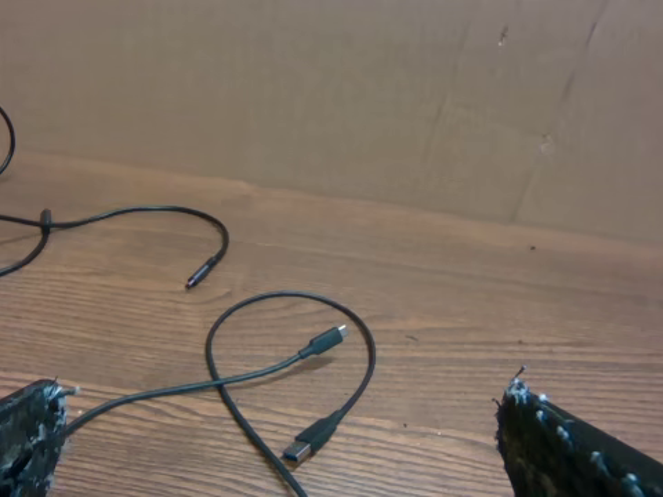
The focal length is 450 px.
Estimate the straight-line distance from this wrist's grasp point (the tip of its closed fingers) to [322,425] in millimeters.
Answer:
213

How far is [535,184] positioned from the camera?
2.103 ft

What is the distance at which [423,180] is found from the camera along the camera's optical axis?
630 millimetres

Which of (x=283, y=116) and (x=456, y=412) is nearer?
(x=456, y=412)

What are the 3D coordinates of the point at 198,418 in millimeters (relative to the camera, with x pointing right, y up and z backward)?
(-85, -109, -278)

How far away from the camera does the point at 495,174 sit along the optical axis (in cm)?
63.2

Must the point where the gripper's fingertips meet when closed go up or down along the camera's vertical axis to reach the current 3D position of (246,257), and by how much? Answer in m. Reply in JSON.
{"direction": "up", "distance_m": 0.025}

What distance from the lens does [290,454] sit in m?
0.267

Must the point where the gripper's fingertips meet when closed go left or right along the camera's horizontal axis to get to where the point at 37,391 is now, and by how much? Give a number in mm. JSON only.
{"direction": "left", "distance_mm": 46}

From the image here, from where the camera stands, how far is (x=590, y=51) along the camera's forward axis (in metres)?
0.562

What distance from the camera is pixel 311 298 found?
41.3cm

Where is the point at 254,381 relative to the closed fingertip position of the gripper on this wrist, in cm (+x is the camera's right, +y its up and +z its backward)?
(-4.5, -6.1, -22.0)

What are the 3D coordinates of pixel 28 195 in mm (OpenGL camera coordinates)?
(-341, 60, -472)

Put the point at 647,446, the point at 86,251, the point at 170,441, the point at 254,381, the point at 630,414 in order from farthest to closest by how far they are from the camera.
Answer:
the point at 86,251
the point at 630,414
the point at 647,446
the point at 254,381
the point at 170,441

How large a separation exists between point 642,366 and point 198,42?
1.882ft

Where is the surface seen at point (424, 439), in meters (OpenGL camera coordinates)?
(0.061, -0.127, -0.303)

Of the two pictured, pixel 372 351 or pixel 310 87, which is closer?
pixel 372 351

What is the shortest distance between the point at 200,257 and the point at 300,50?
28.8 cm

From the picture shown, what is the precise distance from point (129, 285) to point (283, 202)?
25.0 centimetres

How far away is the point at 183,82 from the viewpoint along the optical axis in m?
0.553

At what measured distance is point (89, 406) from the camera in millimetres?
269

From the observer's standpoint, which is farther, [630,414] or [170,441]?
[630,414]

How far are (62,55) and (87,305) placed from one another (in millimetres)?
370

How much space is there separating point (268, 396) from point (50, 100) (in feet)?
1.660

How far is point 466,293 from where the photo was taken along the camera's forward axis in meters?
0.472

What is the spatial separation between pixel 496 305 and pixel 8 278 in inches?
17.68

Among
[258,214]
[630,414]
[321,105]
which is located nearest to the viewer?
[630,414]
